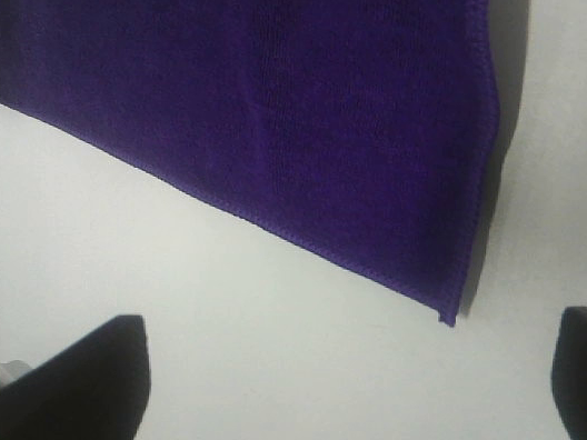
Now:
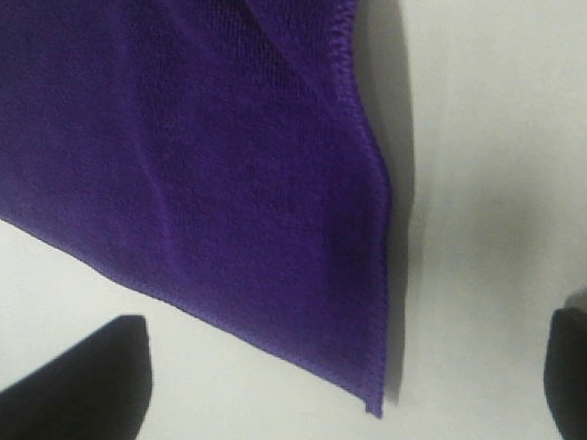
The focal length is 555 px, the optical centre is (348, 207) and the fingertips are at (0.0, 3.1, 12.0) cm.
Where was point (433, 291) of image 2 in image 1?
[517, 219]
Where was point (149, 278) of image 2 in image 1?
[232, 197]
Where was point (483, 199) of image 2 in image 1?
[582, 135]
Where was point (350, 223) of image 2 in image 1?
[449, 153]
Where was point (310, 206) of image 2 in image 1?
[411, 136]
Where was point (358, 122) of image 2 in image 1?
[483, 56]
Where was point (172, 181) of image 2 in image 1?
[274, 108]
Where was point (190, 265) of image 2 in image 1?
[278, 186]
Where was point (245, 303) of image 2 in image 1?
[328, 223]
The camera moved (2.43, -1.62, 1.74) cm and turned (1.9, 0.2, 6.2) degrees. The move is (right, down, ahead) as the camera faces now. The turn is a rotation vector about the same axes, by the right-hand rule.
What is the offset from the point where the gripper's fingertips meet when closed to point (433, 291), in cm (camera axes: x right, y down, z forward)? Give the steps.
Match in image 1: (517, 219)
Lens distortion: small
Without the rotation = (517, 219) rotated by (-1.9, -0.2, -6.2) degrees = (516, 219)
Disparity in x = 516 - 433 = 83 px
Pixels from centre = 516 - 348 = 168 px
Depth = (focal length * move right - pixels from centre * move ahead) / disparity = (555 * 2.43 - 168 * 1.74) / 83 = (1348.65 - 292.32) / 83 = 1056.33 / 83 = 12.7 cm
Right of the camera = (x - centre x) * depth / focal length = (433 - 348) * 12.7 / 555 = 1.9 cm
Down from the camera = (y - centre y) * depth / focal length = (291 - 207) * 12.7 / 555 = 1.9 cm
Offset = (right, down, depth) - fingertips = (1.9, 1.9, 12.7) - (0.0, 3.1, 12.0) = (1.9, -1.2, 0.7) cm
Between the fingers? maybe
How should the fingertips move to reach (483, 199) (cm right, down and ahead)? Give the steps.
Match in image 1: (582, 135)
Lens distortion: small
Without the rotation = (582, 135) rotated by (-1.9, -0.2, -6.2) degrees = (571, 129)
Disparity in x = 571 - 483 = 88 px
Pixels from centre = 571 - 348 = 223 px
Depth = (focal length * move right - pixels from centre * move ahead) / disparity = (555 * 2.43 - 223 * 1.74) / 88 = (1348.65 - 388.02) / 88 = 960.63 / 88 = 10.9 cm
Right of the camera = (x - centre x) * depth / focal length = (483 - 348) * 10.9 / 555 = 2.7 cm
Down from the camera = (y - centre y) * depth / focal length = (199 - 207) * 10.9 / 555 = -0.2 cm
Offset = (right, down, depth) - fingertips = (2.7, -0.2, 10.9) - (0.0, 3.1, 12.0) = (2.7, -3.3, -1.1) cm
Between the fingers? no
